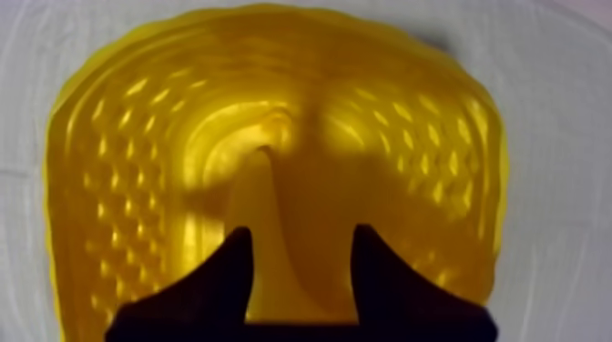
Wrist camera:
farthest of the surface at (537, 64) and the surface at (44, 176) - the surface at (537, 64)
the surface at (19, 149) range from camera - 0.196 m
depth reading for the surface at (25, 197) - 0.199 m
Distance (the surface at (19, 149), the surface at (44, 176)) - 0.035 m
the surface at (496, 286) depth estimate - 0.239 m
